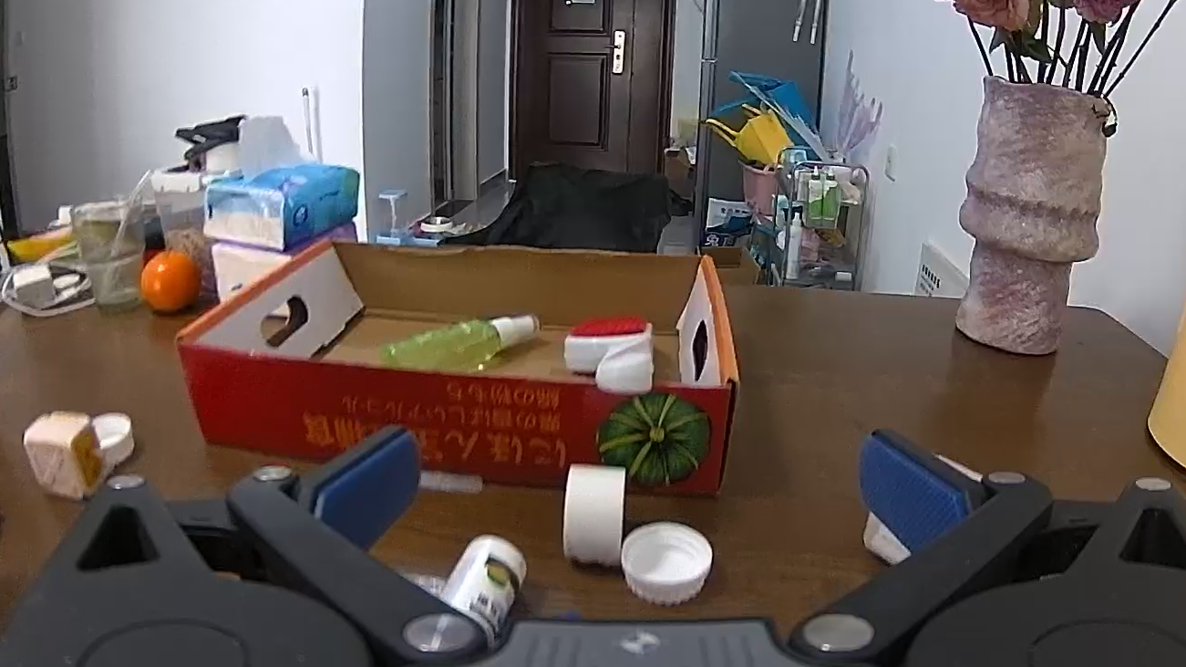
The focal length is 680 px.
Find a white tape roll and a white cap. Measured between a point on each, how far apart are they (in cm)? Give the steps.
White tape roll: pixel (596, 490), depth ≈ 29.5 cm
White cap: pixel (667, 559), depth ≈ 29.0 cm
Gap in the image plane ≈ 4.6 cm
Depth gap = 29.5 − 29.0 = 0.5 cm
Total distance = √(gap in the image plane² + depth gap²) = √(4.6² + 0.5²) = 4.6 cm
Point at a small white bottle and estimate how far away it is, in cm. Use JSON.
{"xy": [490, 572], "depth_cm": 25.9}
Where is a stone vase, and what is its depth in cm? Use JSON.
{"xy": [1032, 205], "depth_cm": 50.8}
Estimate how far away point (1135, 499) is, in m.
0.072
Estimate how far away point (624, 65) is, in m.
4.710
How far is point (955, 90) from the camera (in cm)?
139.7
